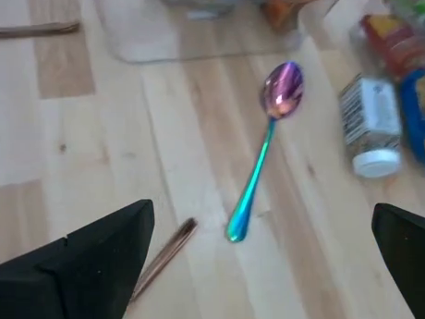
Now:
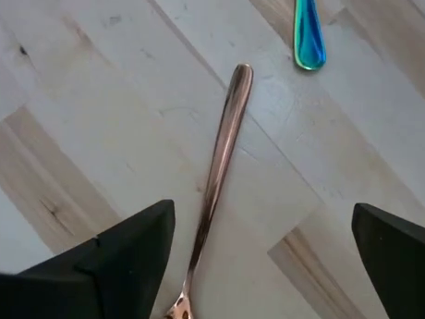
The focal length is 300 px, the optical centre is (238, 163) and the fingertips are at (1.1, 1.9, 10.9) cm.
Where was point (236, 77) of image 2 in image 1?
[186, 224]
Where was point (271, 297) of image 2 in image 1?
out of view
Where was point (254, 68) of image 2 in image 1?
[199, 224]
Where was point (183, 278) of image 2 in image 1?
out of view
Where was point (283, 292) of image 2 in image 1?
out of view
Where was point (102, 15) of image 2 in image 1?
[124, 149]
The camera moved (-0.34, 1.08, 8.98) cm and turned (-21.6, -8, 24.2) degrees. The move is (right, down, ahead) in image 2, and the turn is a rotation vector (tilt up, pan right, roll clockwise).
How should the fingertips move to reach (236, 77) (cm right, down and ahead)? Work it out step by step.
Match in image 1: (186, 224)
Lens distortion: small
Corrected for the turn = (186, 224) rotated by (21.6, 8, -24.2) degrees = (233, 120)
Shift in y = 120 - 77 = 43 px
Pixels from centre = 120 - 163 = -43 px
Depth = (focal length · move down - pixels from centre · move ahead) / shift = (300 · 1.08 - (-43) · 8.98) / 43 = (324 - (-386.14)) / 43 = 710.14 / 43 = 16.5 cm
Right of the camera = (x - centre x) · depth / focal length = (236 - 238) · 16.5 / 300 = -0.1 cm
Down from the camera = (y - centre y) · depth / focal length = (77 - 163) · 16.5 / 300 = -4.7 cm
From the fingertips = (right, down, depth) - fingertips = (-0.1, -4.7, 16.5) - (1.1, 1.9, 10.9) = (-1.2, -6.6, 5.6) cm
If I closed now, would that point be between the fingertips? no
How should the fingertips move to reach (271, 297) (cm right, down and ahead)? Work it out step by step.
Match in image 1: out of view, so can't triangulate
Depth ≈ 16.7 cm
Right of the camera = (x - centre x) · depth / focal length = (271 - 238) · 16.7 / 300 = 1.8 cm
Down from the camera = (y - centre y) · depth / focal length = (297 - 163) · 16.7 / 300 = 7.5 cm
From the fingertips = (right, down, depth) - fingertips = (1.8, 7.5, 16.7) - (1.1, 1.9, 10.9) = (0.7, 5.6, 5.8) cm
If I closed now, would that point be between the fingertips? no
